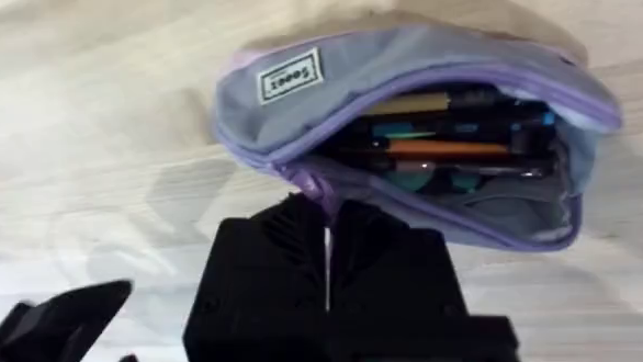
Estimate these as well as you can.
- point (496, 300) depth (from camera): 0.327m
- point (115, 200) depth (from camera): 0.369m
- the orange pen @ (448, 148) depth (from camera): 0.221m
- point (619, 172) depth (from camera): 0.249m
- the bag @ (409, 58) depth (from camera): 0.197m
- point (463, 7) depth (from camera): 0.221m
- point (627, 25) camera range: 0.207m
